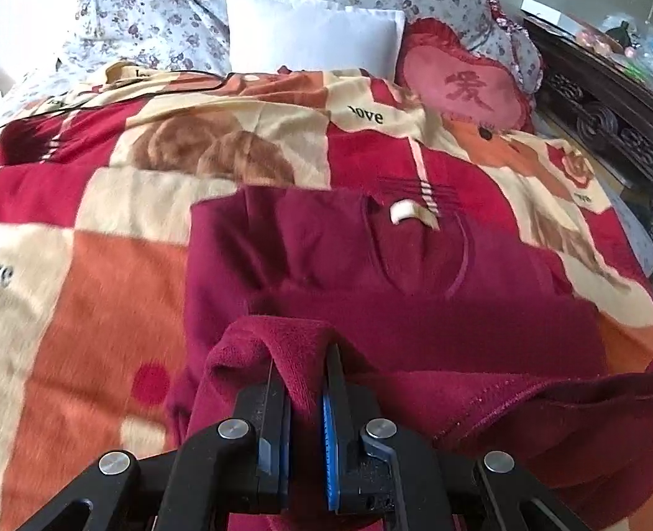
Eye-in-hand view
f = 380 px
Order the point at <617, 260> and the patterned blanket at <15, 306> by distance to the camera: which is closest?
the patterned blanket at <15, 306>
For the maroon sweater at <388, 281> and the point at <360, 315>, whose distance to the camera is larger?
the maroon sweater at <388, 281>
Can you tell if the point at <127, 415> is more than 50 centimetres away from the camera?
no
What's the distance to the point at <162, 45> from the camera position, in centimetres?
approx. 69 centimetres
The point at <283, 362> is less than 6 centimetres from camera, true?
no
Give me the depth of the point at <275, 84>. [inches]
approx. 20 inches
